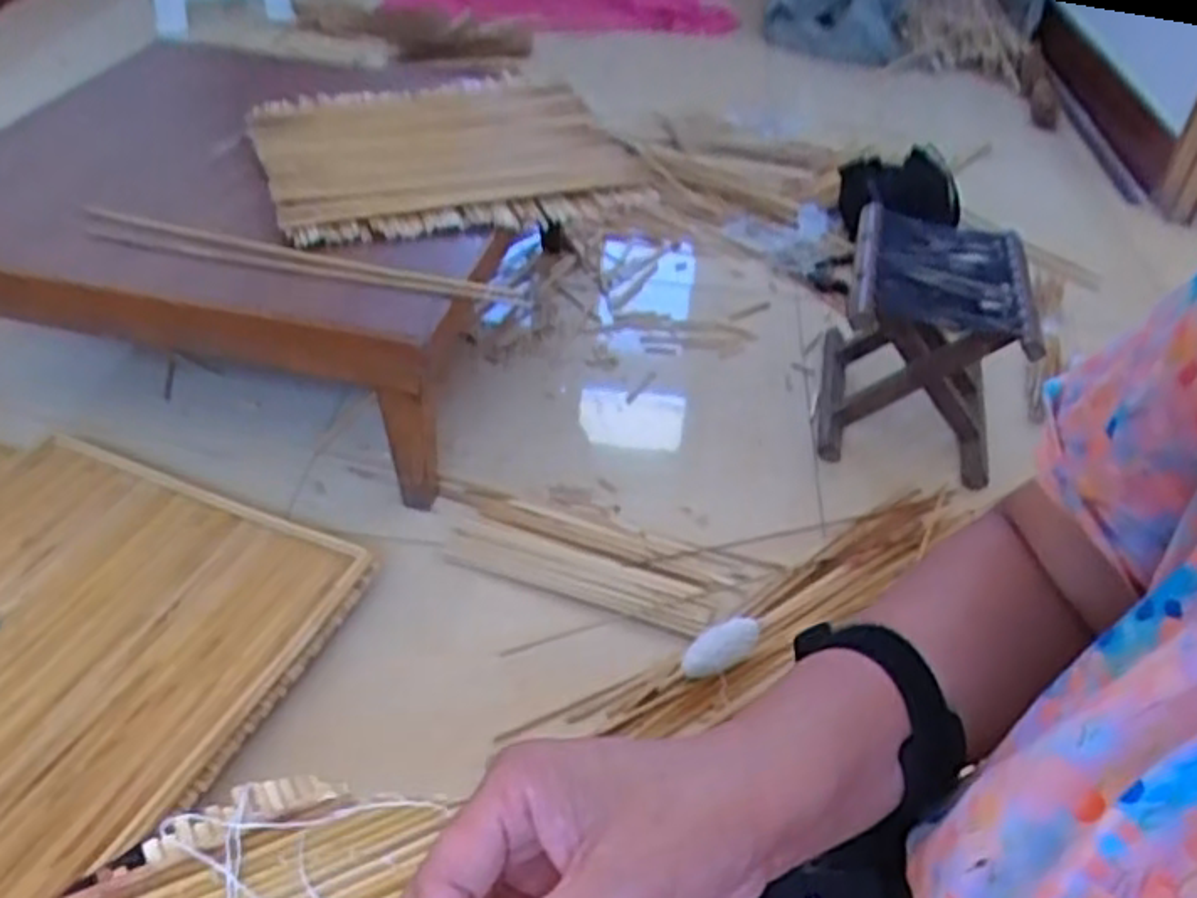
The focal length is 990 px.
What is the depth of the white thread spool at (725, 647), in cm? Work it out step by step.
Edges: (681, 671), (760, 624)
Actual size: about 8.6 cm
Size in the image = sqrt((760 - 681)^2 + (671 - 624)^2) = 92 px
Distance = focal length * actual size / size in the image = 990 * 8.6 / 92 = 92.5 cm
